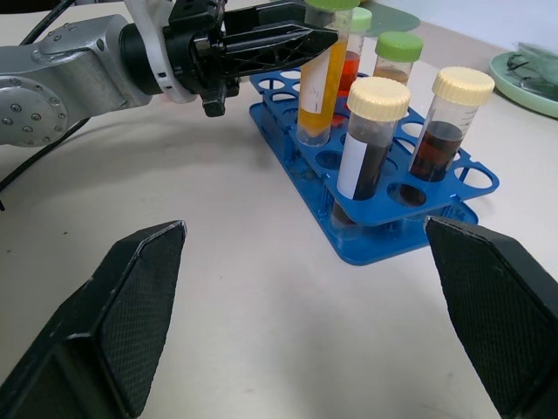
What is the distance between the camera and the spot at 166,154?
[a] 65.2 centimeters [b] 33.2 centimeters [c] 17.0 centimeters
[b] 33.2 centimeters
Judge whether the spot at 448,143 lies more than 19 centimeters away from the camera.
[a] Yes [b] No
[a] Yes
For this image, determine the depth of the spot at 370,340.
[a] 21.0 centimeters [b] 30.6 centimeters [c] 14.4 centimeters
[a] 21.0 centimeters
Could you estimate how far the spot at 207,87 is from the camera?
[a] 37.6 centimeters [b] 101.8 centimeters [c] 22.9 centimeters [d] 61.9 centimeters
[c] 22.9 centimeters
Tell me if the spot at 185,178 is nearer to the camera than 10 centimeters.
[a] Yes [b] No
[b] No
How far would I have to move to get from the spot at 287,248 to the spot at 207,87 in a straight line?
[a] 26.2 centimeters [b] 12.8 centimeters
[b] 12.8 centimeters
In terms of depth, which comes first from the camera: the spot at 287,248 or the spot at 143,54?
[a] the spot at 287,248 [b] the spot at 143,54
[b] the spot at 143,54
